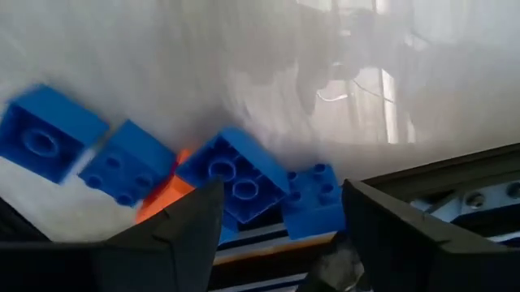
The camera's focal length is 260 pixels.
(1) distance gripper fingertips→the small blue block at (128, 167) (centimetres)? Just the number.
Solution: 7.2
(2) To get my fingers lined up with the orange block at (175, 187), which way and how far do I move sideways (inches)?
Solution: 1.9 to the left
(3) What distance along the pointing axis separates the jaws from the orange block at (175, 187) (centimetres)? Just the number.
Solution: 0.6
